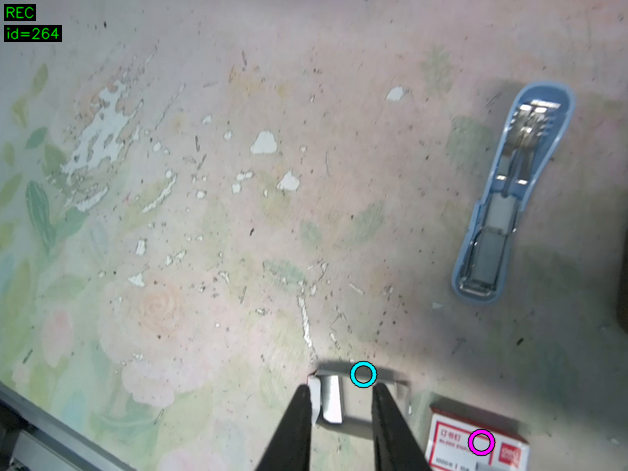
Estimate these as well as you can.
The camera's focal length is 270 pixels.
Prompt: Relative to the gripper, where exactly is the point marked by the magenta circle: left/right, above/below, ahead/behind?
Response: 3.2 in right, 2.7 in down and 0.9 in forward

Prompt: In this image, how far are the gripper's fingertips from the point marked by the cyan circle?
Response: ~3.3 in

